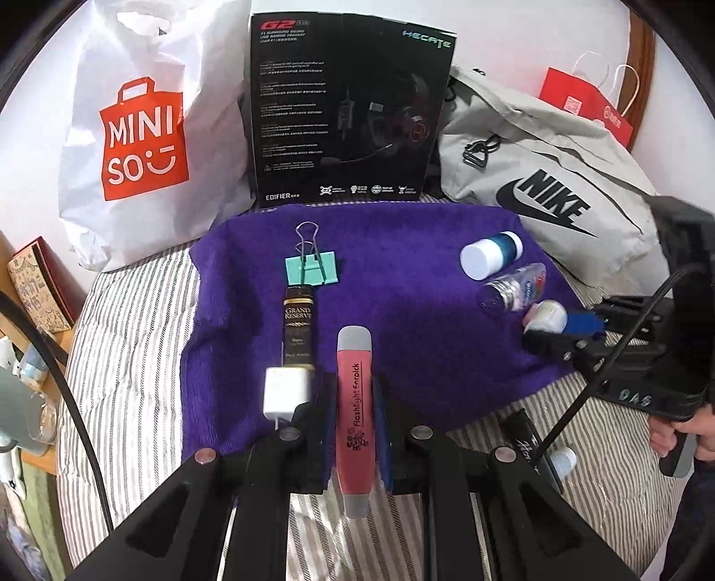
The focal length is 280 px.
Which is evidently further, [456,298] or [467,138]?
[467,138]

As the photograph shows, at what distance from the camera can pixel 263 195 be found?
28.9cm

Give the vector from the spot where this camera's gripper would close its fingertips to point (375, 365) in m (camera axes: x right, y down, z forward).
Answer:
(0.016, 0.004, 0.062)

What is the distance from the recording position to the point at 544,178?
9.55 inches

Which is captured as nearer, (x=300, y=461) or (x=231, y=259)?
(x=300, y=461)

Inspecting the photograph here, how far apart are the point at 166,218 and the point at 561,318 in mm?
345

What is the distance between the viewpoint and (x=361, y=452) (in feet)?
0.33

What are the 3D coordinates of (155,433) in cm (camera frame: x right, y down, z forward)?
(-14.3, 8.9, 14.6)

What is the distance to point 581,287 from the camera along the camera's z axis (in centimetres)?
28.3

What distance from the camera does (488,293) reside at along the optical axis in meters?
0.22

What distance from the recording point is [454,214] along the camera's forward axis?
11.06 inches

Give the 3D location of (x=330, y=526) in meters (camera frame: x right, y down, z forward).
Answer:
(-0.013, 0.131, 0.128)

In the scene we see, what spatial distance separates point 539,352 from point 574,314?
4.6cm

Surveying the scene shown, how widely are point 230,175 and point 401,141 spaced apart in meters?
0.19

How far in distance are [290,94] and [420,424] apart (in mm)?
287

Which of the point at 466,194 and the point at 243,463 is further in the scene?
the point at 466,194

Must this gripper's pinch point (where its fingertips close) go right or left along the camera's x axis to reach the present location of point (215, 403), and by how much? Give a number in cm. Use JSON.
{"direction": "left", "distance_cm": 7.6}

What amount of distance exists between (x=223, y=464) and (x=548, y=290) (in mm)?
315

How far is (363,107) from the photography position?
0.23 meters

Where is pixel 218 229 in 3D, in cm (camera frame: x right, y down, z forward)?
(-12.3, -7.4, 22.1)

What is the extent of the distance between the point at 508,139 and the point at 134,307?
0.47 metres

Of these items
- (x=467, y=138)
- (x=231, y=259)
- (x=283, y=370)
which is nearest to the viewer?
(x=283, y=370)

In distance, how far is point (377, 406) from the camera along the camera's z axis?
98 mm

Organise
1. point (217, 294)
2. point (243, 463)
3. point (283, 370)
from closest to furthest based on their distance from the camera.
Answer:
point (243, 463), point (283, 370), point (217, 294)

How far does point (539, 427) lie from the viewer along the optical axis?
0.559ft

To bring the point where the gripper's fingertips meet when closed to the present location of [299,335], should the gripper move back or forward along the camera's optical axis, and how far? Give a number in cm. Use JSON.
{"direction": "forward", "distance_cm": 6.1}

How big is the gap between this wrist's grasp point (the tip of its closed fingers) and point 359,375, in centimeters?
1.5
